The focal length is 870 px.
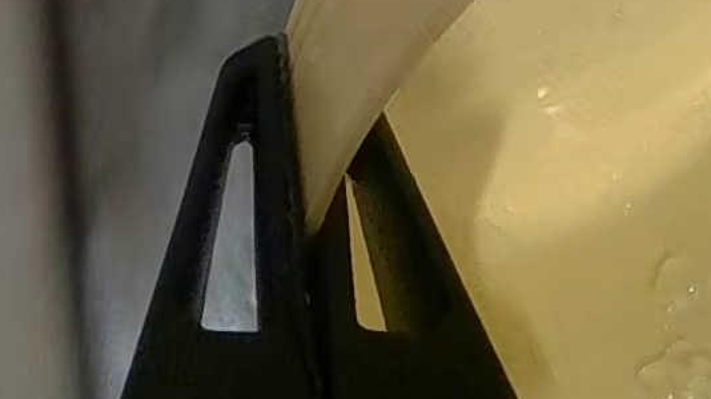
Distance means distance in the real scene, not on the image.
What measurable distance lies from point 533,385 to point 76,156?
13.9 centimetres

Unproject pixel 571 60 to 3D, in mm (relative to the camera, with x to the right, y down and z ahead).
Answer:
(38, -26, 163)

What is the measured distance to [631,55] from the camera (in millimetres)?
164

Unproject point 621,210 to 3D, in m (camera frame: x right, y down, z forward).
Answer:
(0.048, 0.001, 0.174)

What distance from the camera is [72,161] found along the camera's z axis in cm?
23.6

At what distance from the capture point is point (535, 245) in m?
0.17

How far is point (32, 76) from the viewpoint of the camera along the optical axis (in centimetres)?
23.2

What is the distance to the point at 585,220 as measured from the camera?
0.569 feet

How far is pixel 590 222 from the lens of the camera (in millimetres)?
173

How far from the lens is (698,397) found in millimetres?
162

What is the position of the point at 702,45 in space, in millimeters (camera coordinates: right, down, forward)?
(61, -28, 166)

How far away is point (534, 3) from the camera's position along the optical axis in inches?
6.07

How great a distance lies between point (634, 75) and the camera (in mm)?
167
